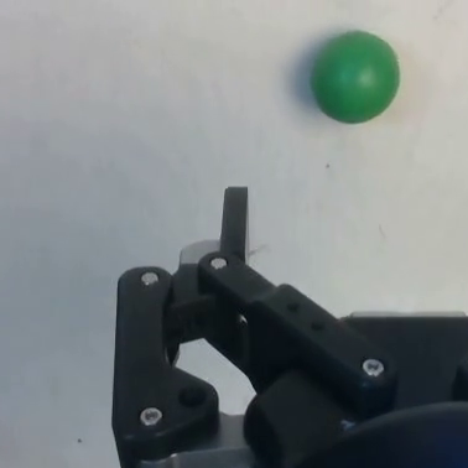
the green ball real width (mm) = 44
